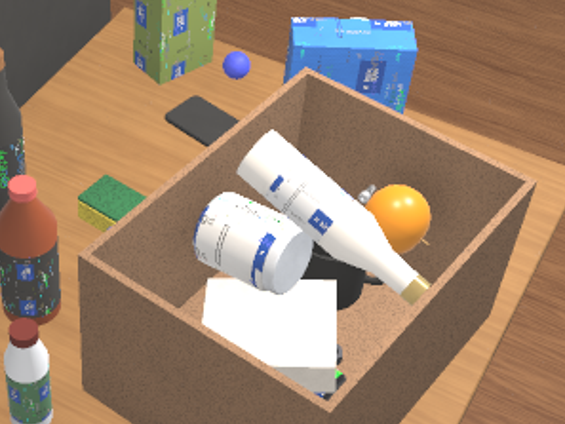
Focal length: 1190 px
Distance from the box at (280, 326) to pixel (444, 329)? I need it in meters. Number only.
0.17
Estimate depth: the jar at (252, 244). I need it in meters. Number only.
1.27
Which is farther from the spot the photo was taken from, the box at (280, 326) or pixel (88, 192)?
pixel (88, 192)
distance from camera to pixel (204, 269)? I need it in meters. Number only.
1.42
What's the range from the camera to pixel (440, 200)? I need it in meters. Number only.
1.40
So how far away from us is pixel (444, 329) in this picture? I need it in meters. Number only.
1.29
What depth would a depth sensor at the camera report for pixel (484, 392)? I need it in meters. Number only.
2.50
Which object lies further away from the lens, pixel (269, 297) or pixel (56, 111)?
pixel (56, 111)
